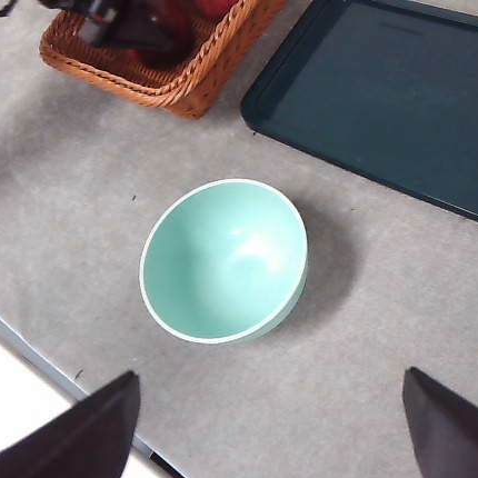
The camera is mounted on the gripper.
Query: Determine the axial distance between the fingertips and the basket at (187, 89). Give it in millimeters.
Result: 323 mm
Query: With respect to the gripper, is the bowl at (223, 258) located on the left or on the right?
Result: Left
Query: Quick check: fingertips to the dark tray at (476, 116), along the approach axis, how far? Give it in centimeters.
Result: 28.8 cm
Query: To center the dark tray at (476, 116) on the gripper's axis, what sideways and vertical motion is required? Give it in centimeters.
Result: Right by 15.4 cm, up by 4.0 cm
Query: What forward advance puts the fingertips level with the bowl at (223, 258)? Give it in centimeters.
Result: 26.2 cm
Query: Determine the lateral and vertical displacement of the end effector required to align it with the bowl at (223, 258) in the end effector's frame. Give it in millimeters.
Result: Left by 37 mm, down by 64 mm
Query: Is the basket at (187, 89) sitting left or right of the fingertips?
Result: Left
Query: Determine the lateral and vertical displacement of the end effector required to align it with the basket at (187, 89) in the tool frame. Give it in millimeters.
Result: Left by 67 mm, up by 58 mm
